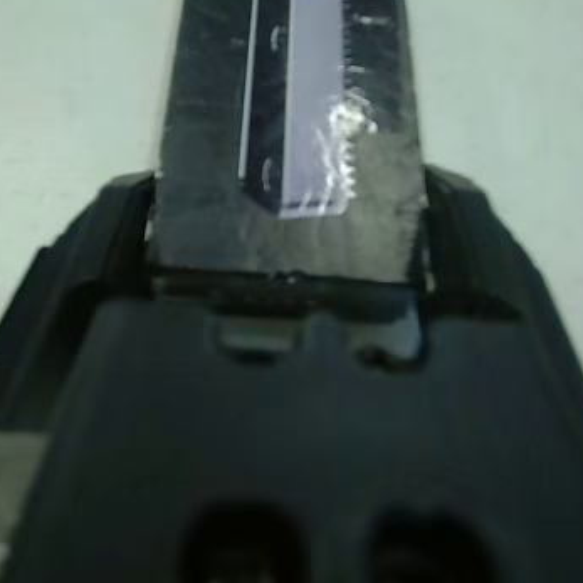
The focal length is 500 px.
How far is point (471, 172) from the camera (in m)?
0.139
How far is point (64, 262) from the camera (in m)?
0.080
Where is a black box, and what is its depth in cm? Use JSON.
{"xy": [289, 173], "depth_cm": 10.1}
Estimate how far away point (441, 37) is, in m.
0.161
